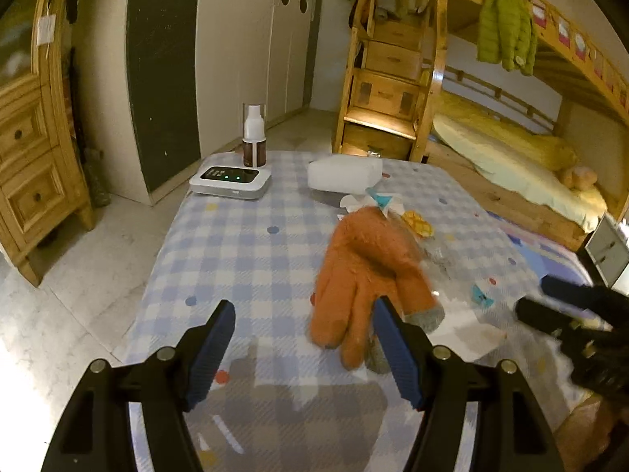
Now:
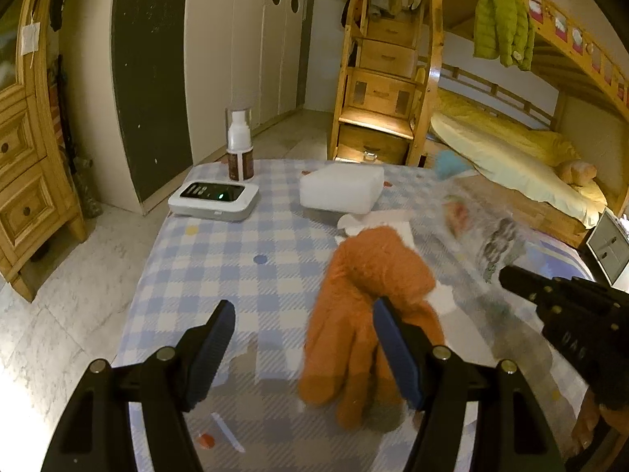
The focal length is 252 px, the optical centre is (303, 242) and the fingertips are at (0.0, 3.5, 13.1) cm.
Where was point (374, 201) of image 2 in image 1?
[372, 185]
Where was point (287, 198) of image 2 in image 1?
[296, 183]
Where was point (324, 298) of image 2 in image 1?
[329, 260]
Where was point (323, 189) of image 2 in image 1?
[328, 173]
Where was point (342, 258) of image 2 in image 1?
[344, 229]
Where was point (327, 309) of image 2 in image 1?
[331, 269]
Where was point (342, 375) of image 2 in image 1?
[346, 321]
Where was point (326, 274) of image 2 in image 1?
[330, 242]
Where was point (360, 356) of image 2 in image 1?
[362, 305]
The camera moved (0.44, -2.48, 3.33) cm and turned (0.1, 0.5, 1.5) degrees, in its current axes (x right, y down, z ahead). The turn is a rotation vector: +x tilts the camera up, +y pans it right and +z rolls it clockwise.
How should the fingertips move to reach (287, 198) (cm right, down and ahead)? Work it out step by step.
Same point in image 1: (296, 183)
Lens distortion: too large to triangulate
Depth: about 28.4 cm
Right of the camera = (x - centre x) * depth / focal length = (287 - 303) * 28.4 / 252 = -1.8 cm
Down from the camera = (y - centre y) * depth / focal length = (198 - 242) * 28.4 / 252 = -5.0 cm
Offset = (right, down, depth) - fingertips = (-1.8, -5.0, 28.4) - (0.0, 3.5, 13.1) = (-1.8, -8.5, 15.3) cm
Would closing now pinch that exact spot? no
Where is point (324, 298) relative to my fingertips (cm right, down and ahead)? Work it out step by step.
Same point in image 1: (329, 260)
Lens distortion: small
Corrected for the turn = (329, 260) rotated by (-0.1, -0.5, -1.5) degrees = (327, 260)
Disparity in y = 260 - 298 = -38 px
Pixels from centre = 260 - 242 = 18 px
Depth = (focal length * move down - pixels from centre * move ahead) / disparity = (252 * (-2.48) - 18 * 3.33) / (-38) = (-624.96 - 59.94) / (-38) = -684.9 / (-38) = 18.0 cm
Right of the camera = (x - centre x) * depth / focal length = (324 - 303) * 18.0 / 252 = 1.5 cm
Down from the camera = (y - centre y) * depth / focal length = (298 - 242) * 18.0 / 252 = 4.0 cm
Offset = (right, down, depth) - fingertips = (1.5, 4.0, 18.0) - (0.0, 3.5, 13.1) = (1.5, 0.5, 4.9) cm
Would closing now pinch that exact spot? no
